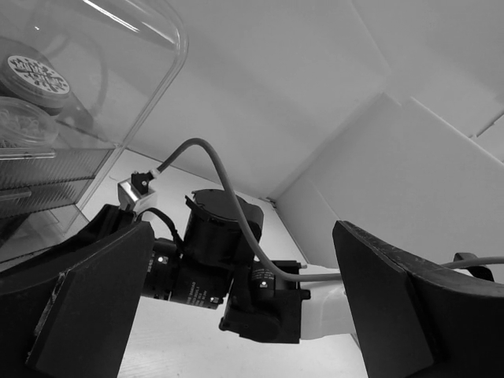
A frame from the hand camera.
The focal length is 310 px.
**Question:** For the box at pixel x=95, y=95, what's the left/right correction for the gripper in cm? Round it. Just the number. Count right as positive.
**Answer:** -22

